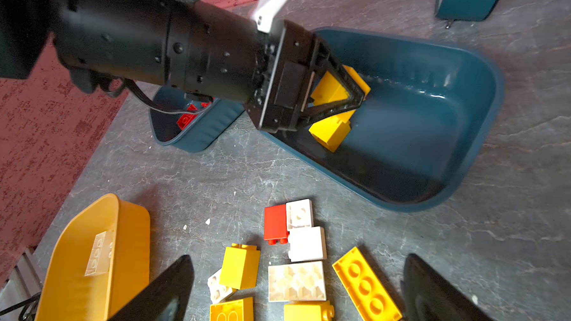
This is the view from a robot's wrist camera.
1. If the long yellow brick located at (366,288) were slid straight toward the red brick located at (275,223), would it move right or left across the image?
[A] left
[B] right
A
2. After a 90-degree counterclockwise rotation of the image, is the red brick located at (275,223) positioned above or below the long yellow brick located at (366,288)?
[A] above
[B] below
B
